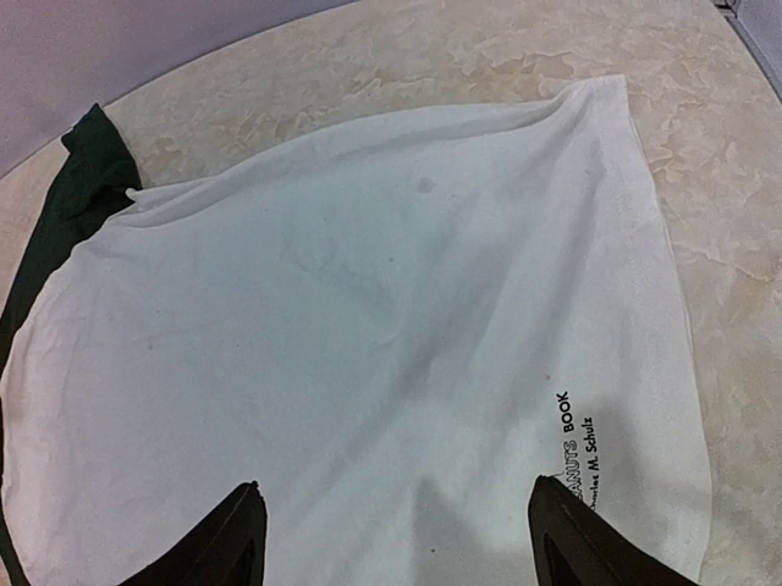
Looking at the image, the green cloth at pixel x=86, y=194 is positioned relative to the wrinkled white cloth at pixel x=408, y=314 in this vertical direction: up.
the depth move for the green cloth at pixel x=86, y=194 to reach the wrinkled white cloth at pixel x=408, y=314, relative to the camera, is closer
Relative to the green cloth at pixel x=86, y=194, the wrinkled white cloth at pixel x=408, y=314 is on the right in the image.
